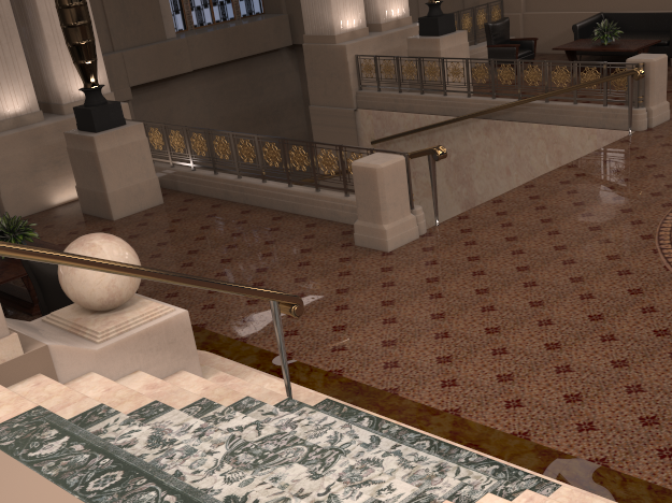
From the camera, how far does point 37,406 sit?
15.3 ft

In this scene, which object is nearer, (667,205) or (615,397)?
(615,397)

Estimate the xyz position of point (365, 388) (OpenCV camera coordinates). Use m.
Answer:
(0.20, 0.94, 6.46)

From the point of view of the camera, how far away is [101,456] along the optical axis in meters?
4.10

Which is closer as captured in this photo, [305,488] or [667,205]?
[305,488]

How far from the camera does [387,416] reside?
6.05 m

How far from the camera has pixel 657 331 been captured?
669 centimetres

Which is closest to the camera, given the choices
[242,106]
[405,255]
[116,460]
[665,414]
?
[116,460]

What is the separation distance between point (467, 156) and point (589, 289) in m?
6.73

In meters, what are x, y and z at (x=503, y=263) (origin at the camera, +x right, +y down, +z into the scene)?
(1.47, 0.11, 8.33)

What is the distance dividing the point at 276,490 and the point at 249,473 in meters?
0.42

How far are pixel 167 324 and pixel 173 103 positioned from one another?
16474 mm

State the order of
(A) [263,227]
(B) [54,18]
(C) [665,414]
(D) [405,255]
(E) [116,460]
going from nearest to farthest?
(E) [116,460] < (C) [665,414] < (D) [405,255] < (A) [263,227] < (B) [54,18]

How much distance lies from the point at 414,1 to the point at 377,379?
15.2 m

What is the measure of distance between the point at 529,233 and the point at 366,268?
1610 millimetres

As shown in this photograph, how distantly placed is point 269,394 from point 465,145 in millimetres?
8796

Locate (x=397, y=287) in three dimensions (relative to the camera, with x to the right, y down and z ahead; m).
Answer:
(0.52, 0.31, 8.13)

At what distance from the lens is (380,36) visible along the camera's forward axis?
51.3ft

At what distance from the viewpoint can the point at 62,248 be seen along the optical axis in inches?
350

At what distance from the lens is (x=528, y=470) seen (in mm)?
5238

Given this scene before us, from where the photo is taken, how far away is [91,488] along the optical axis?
3862 mm

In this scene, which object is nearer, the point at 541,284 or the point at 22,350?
the point at 22,350

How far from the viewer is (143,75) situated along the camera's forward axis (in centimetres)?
2043
